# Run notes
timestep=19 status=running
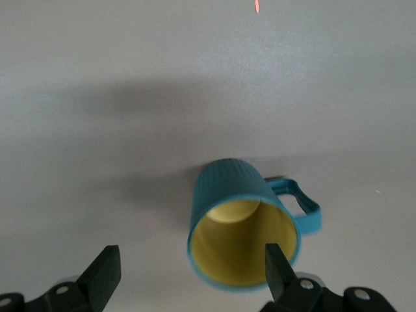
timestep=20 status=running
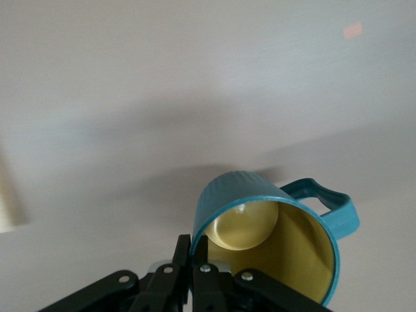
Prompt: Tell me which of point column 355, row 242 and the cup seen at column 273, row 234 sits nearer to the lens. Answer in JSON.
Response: {"result": "cup seen at column 273, row 234"}

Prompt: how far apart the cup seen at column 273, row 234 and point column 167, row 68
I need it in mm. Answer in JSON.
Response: {"result_mm": 188}

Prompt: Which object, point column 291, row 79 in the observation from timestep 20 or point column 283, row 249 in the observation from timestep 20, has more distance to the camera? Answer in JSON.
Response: {"result": "point column 291, row 79 in the observation from timestep 20"}

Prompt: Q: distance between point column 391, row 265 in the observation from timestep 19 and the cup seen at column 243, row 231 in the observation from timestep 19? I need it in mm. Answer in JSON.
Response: {"result_mm": 198}

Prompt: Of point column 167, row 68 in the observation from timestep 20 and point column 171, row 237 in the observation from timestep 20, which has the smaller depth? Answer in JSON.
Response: {"result": "point column 167, row 68 in the observation from timestep 20"}

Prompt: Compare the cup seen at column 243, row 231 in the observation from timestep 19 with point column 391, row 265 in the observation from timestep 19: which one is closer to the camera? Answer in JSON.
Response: {"result": "cup seen at column 243, row 231 in the observation from timestep 19"}

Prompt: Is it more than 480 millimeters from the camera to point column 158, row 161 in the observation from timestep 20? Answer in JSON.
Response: {"result": false}

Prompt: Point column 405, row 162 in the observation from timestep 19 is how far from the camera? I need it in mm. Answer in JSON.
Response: {"result_mm": 263}

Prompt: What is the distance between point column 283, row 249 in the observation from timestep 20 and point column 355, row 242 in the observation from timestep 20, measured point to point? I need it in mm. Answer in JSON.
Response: {"result_mm": 145}

